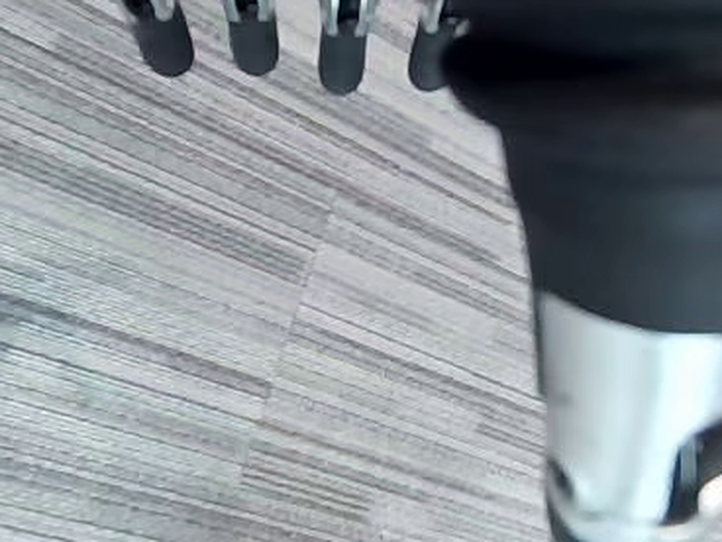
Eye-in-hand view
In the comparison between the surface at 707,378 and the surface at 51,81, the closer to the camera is the surface at 707,378.
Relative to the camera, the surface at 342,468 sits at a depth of 59.8 centimetres.
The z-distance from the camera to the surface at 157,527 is 53.0 centimetres.
